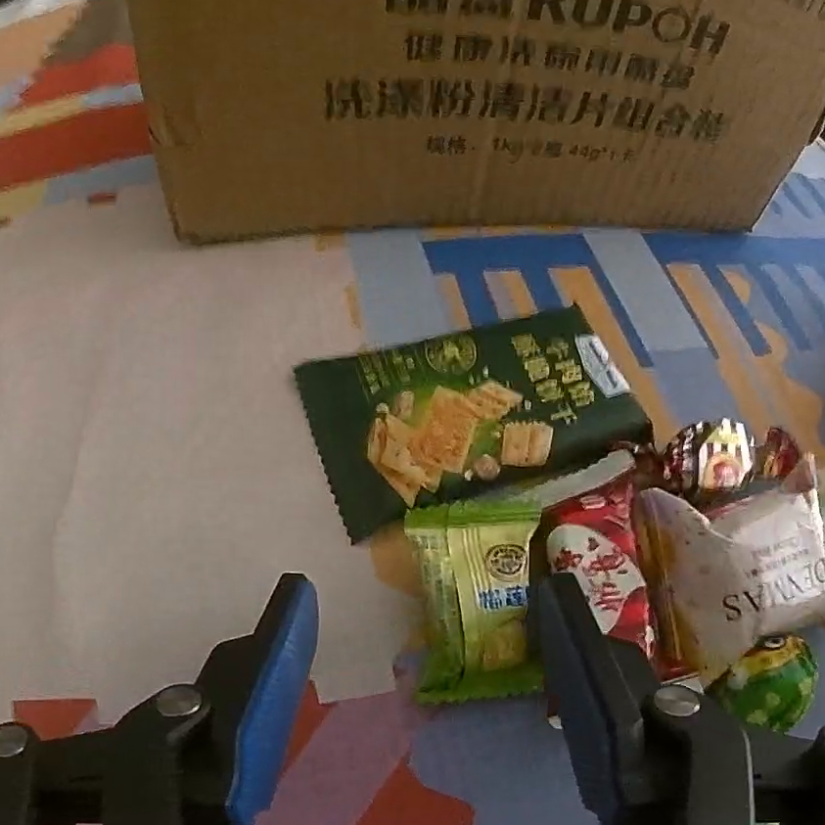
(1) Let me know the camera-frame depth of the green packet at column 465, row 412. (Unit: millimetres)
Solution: That's 152 millimetres.
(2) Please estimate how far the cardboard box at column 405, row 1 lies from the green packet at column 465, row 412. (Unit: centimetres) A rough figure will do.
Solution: I get 11 centimetres.
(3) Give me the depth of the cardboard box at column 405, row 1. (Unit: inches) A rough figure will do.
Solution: About 5 inches.
